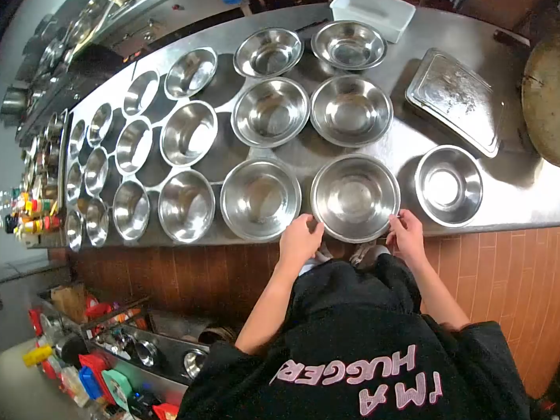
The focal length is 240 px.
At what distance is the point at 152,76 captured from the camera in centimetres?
65.5

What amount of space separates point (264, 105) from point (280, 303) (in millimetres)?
489

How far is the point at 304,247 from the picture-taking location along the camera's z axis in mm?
452

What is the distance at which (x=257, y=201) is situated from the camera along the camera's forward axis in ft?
2.027

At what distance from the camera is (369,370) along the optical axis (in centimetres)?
23.5

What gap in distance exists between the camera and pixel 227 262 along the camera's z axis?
1521mm

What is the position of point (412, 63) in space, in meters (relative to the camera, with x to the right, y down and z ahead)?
(0.360, -0.438, 0.526)

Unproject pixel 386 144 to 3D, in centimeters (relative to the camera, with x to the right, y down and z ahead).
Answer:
(26.4, -17.2, 55.5)

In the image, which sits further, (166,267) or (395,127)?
(166,267)

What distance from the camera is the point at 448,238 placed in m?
1.164

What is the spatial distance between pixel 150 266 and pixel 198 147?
4.456ft

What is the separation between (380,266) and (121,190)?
825 millimetres

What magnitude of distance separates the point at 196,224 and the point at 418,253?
53.2 cm

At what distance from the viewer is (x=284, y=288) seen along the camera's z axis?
0.437m

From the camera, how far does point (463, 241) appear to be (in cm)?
114.6

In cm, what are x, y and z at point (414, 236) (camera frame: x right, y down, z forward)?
(27.0, 4.9, 43.2)

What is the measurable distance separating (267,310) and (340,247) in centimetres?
104.1

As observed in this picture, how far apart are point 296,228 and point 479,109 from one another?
56.5 centimetres

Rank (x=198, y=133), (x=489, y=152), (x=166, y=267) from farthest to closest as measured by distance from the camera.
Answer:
(x=166, y=267) → (x=198, y=133) → (x=489, y=152)

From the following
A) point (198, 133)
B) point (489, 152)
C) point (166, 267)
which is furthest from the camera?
point (166, 267)

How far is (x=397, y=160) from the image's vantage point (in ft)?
1.787

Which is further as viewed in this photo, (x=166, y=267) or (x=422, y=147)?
(x=166, y=267)
